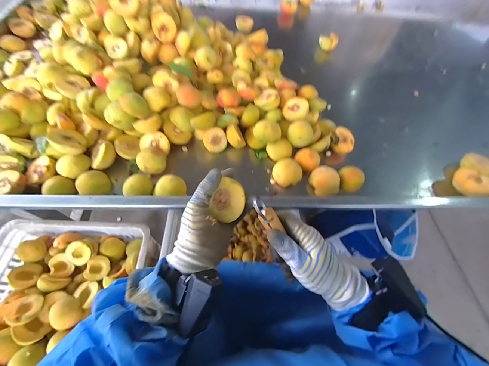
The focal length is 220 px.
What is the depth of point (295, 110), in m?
0.522
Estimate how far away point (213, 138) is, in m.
0.511
